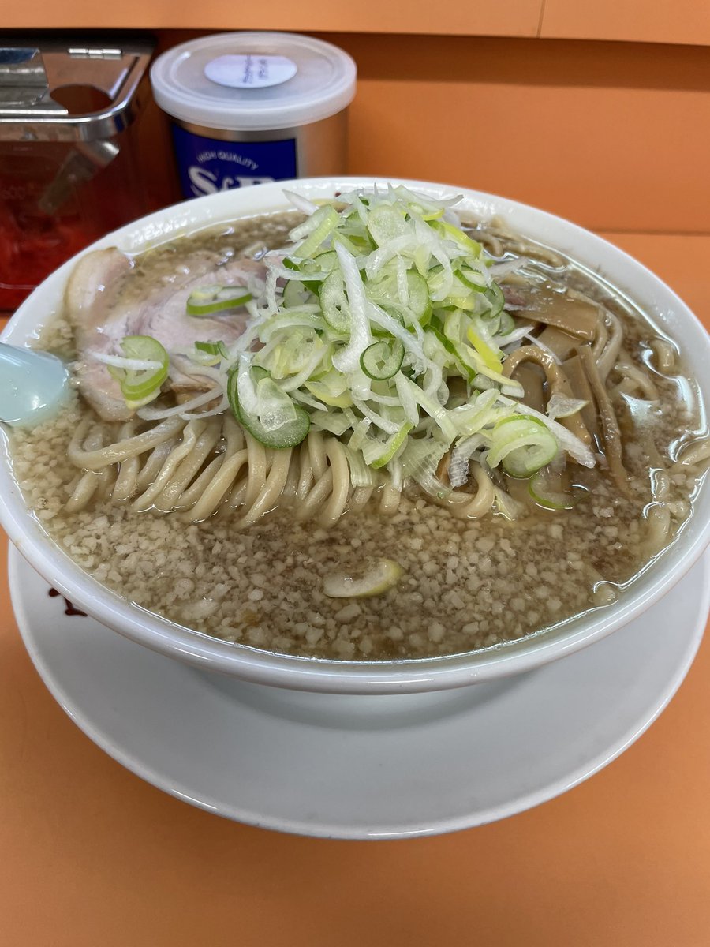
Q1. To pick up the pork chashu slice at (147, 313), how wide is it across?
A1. 65mm

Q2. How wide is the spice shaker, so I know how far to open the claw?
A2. 75mm

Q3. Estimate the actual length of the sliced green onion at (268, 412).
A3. 27mm

